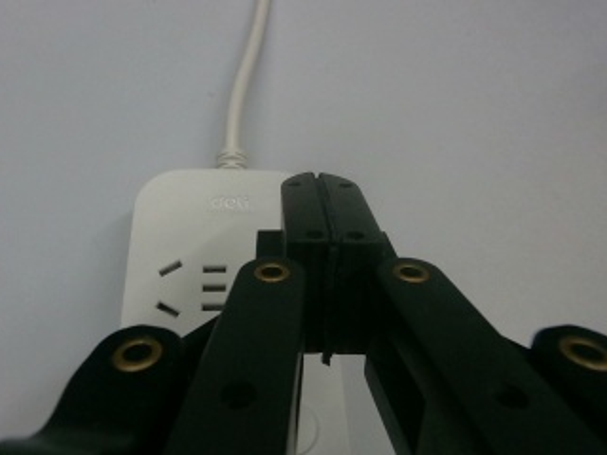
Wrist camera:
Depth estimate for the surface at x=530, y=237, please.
19.6 cm
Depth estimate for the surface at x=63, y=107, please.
19.2 cm
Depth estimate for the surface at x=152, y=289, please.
12.9 cm
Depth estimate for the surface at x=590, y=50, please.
26.8 cm
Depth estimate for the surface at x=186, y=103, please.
20.2 cm
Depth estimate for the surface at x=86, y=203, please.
17.1 cm
